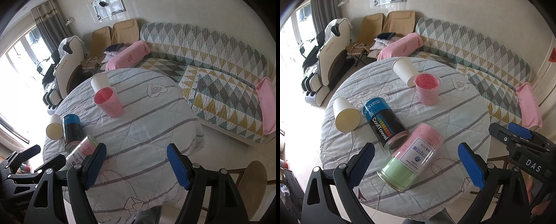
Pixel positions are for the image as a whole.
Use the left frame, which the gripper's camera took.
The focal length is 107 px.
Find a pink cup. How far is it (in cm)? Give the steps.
Pixel: (108, 101)
Endpoints: (99, 107), (118, 98)
Apparent size = sqrt((118 - 99)^2 + (107 - 98)^2) = 21 px
True size: about 5.4 cm
Depth = focal length * true size / apparent size = 107 * 5.4 / 21 = 27.5 cm
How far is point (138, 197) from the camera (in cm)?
17.2
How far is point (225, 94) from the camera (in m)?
0.616
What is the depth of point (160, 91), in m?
0.310
